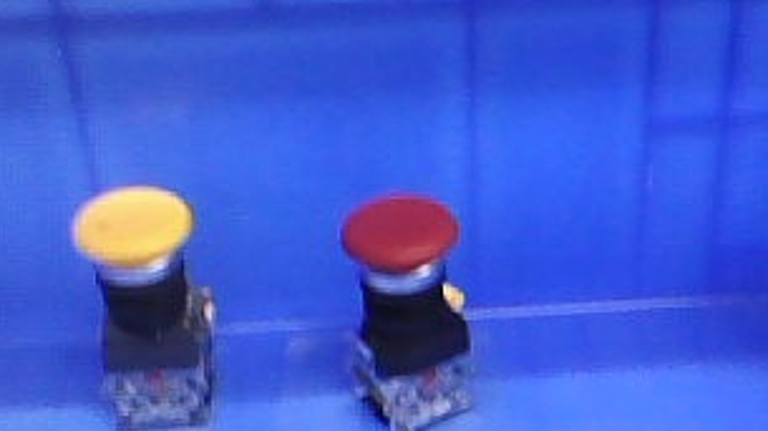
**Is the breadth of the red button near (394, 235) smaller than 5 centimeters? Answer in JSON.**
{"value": true}

